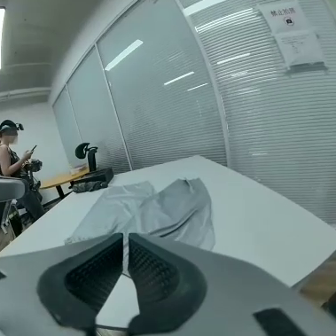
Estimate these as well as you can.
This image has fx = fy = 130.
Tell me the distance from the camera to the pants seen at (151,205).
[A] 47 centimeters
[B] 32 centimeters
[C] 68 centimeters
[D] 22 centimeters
A
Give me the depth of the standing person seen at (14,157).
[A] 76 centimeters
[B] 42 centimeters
A
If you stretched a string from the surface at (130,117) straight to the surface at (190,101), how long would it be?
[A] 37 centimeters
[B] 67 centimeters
B
